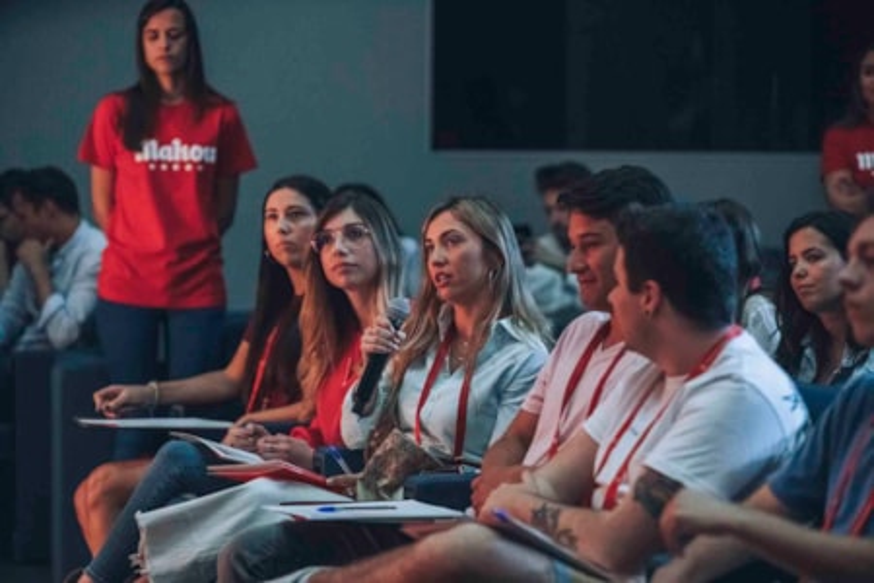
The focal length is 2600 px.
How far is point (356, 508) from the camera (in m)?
5.201
